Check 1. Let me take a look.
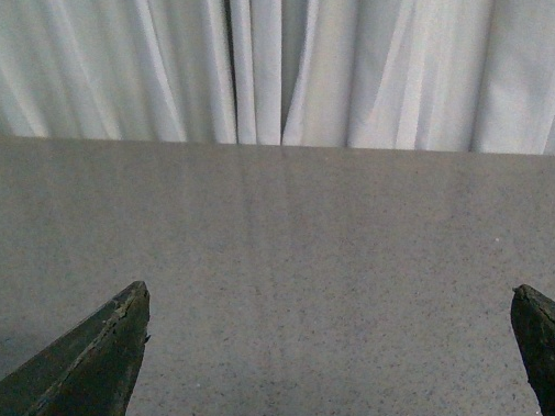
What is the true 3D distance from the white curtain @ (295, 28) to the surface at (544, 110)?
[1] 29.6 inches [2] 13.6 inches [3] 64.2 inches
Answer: [2]
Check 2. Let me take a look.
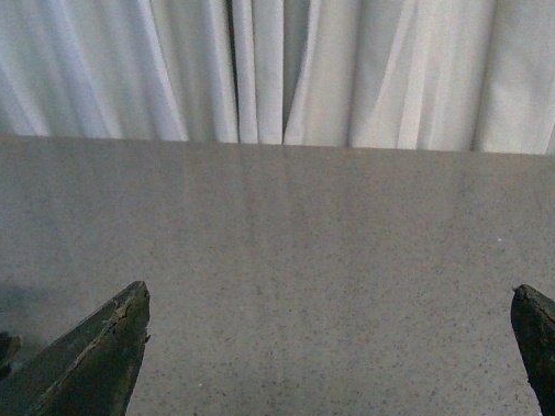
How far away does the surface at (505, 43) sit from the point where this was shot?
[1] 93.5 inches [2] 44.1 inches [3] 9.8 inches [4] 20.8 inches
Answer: [4]
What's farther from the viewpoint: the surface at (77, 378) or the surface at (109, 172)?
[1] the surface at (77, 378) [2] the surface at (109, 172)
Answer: [2]
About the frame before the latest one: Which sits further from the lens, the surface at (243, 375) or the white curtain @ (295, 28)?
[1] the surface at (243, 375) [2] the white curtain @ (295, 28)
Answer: [2]
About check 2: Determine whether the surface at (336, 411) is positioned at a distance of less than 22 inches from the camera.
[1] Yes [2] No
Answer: [1]
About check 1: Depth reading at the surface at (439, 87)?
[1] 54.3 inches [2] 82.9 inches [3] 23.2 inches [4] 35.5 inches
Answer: [3]
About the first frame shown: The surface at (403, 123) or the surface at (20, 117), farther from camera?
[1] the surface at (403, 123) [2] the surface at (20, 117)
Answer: [2]
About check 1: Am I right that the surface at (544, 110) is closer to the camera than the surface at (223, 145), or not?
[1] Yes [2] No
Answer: [1]
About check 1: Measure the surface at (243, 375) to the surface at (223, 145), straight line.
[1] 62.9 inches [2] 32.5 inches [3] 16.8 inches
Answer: [3]
